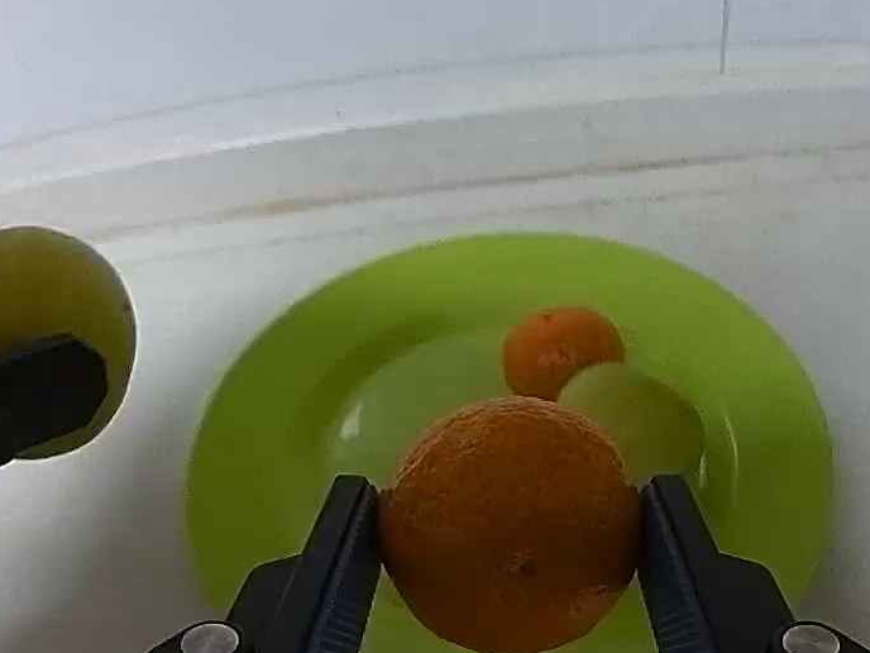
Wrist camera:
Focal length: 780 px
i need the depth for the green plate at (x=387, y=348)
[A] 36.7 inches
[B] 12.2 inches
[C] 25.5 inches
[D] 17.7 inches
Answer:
[B] 12.2 inches
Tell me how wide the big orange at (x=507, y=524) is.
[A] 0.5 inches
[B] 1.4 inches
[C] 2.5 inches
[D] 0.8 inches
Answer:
[B] 1.4 inches
